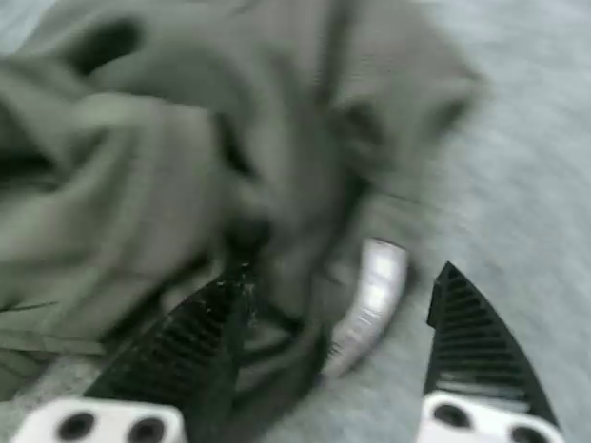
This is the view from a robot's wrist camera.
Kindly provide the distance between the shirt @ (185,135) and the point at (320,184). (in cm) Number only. 4.7
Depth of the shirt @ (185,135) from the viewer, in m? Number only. 0.135
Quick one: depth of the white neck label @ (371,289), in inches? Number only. 6.3
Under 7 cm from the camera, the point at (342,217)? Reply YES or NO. NO.
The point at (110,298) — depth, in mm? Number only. 141
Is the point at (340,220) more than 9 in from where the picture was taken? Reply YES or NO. NO.
